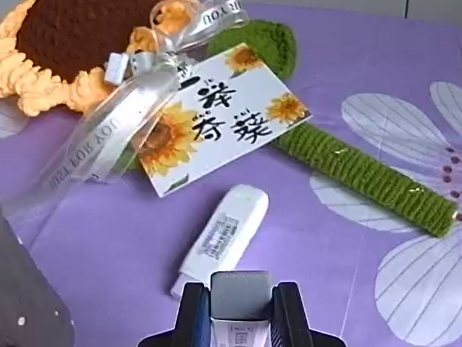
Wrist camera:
A gripper closing on the card needs an opening of about 104 mm.
The photo places the card at a depth of 309 mm.
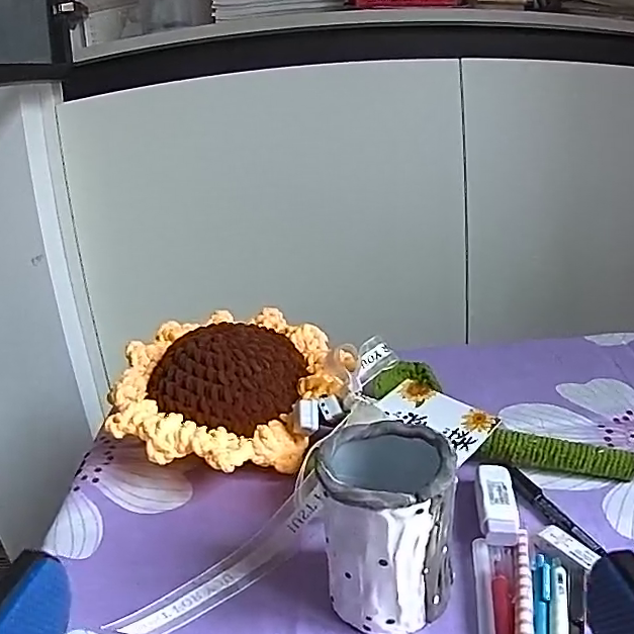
A gripper closing on the grey-and-white pen holder at (380, 559) needs an opening of about 62 mm.
The photo places the grey-and-white pen holder at (380, 559) at a depth of 293 mm.
